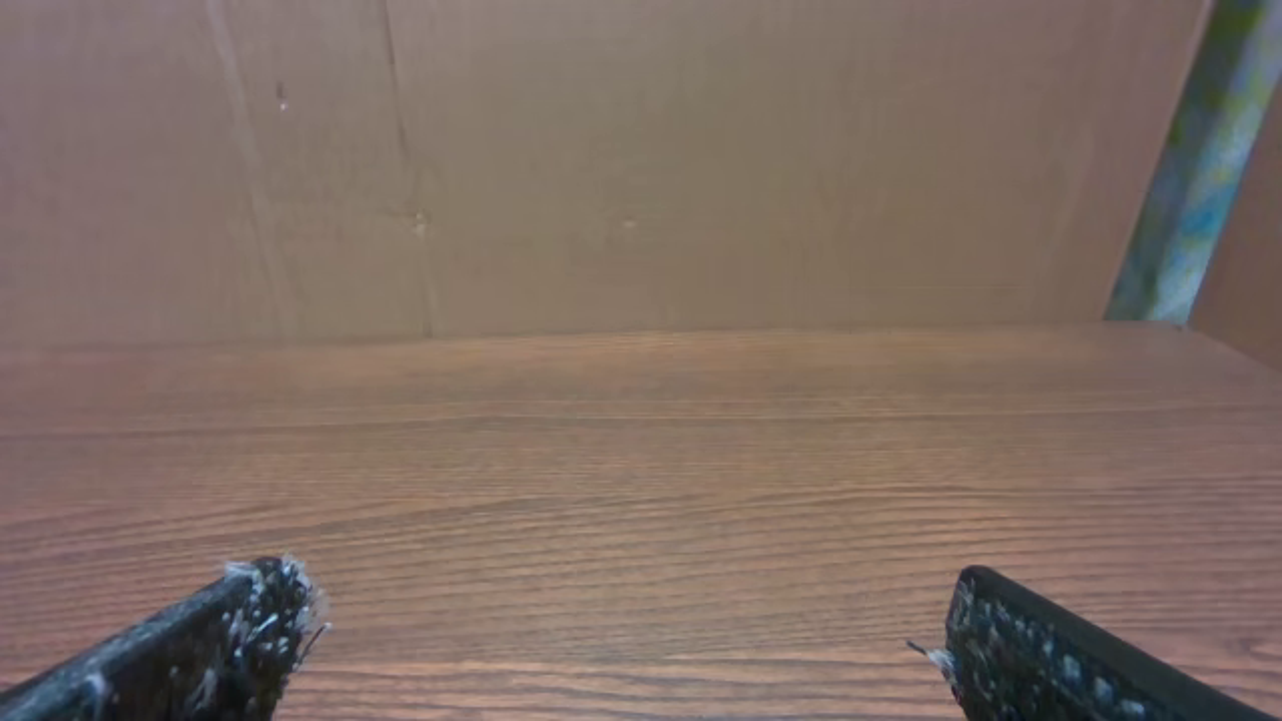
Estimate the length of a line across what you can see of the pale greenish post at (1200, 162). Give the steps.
True size ≈ 7.8 cm
Edges: (1163, 149), (1241, 176)
Apparent size = √((1241 - 1163)² + (176 - 149)²) = 83 px
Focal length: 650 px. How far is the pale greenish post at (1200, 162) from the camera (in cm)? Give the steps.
Distance from the camera = focal length × true size / apparent size = 650 × 7.8 / 83 = 61.1 cm
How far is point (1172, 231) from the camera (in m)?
0.614
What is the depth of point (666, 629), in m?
0.313
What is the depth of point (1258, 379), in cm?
53.1
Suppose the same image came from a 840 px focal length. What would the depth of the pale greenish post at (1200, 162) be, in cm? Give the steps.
Distance from the camera = focal length × true size / apparent size = 840 × 7.8 / 83 = 78.9 cm
